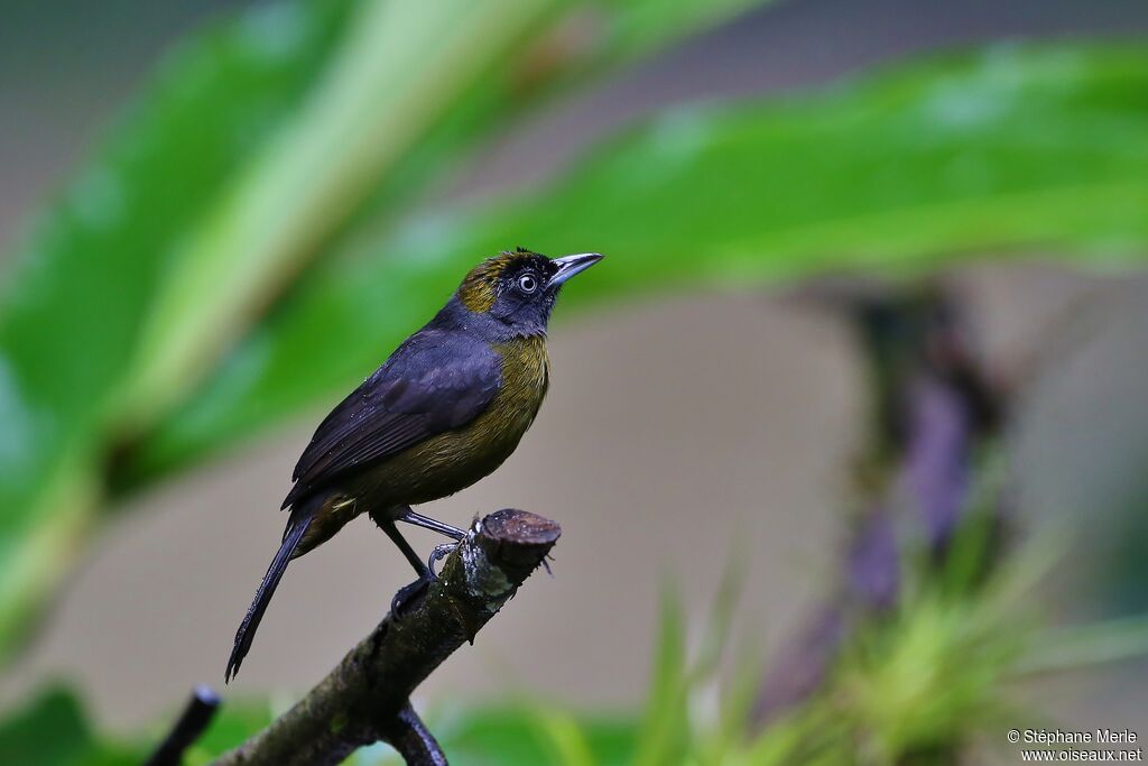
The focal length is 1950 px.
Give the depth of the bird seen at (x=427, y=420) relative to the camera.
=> About 22.9 inches
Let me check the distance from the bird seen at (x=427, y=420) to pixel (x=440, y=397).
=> About 0.3 inches
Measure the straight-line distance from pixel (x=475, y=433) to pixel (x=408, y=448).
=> About 0.8 inches
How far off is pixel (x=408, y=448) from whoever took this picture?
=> About 22.9 inches
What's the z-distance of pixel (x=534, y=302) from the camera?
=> About 24.8 inches
